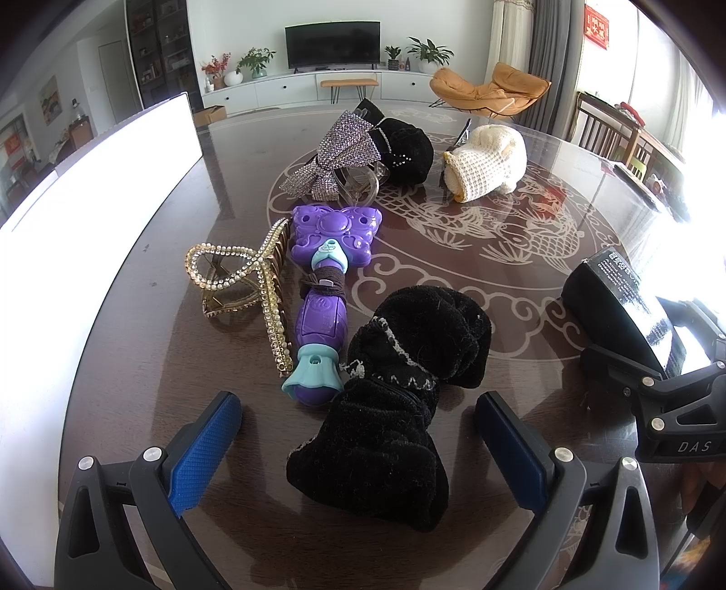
cream knitted pouch pixel - column 488, row 166
range the purple butterfly toy at column 325, row 291 to the spot at pixel column 353, row 547 - 11 centimeters
measured depth of the spot at pixel column 526, row 417 - 11 centimeters
pixel of the black velvet pouch - column 390, row 409
the round table at column 136, row 363 depth (from camera) - 12 centimeters
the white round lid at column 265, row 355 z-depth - not in frame
depth at the spot at pixel column 587, row 361 - 11 centimeters
